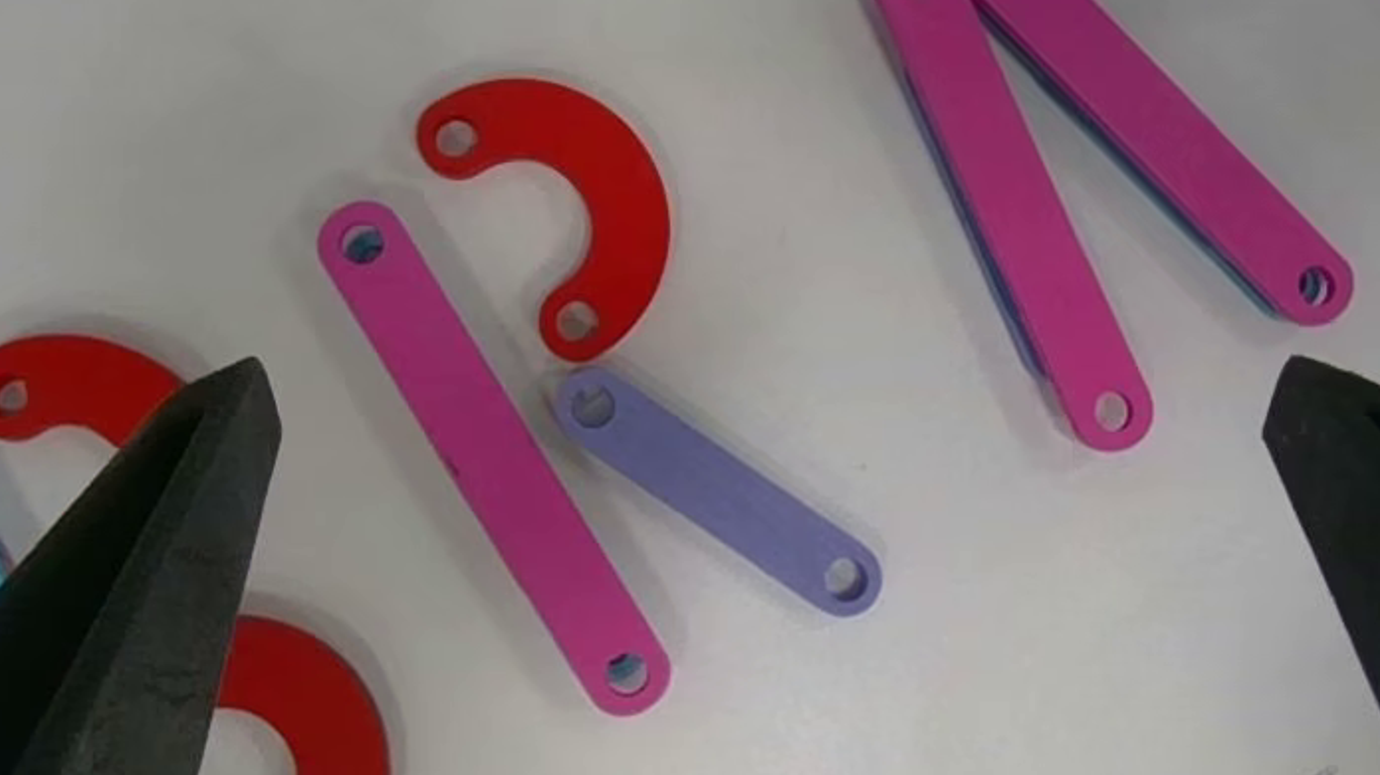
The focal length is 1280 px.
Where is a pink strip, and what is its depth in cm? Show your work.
Position in the image: (514, 496)
Opposite edges: (340, 211), (647, 707)
Apparent size = sqrt((647 - 340)^2 + (707 - 211)^2) = 583 px
Actual size ≈ 13.1 cm
Depth = focal length * actual size / apparent size = 1280 * 13.1 / 583 = 28.8 cm
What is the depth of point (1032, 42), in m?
0.301
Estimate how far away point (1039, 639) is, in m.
0.308
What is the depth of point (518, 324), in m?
0.298
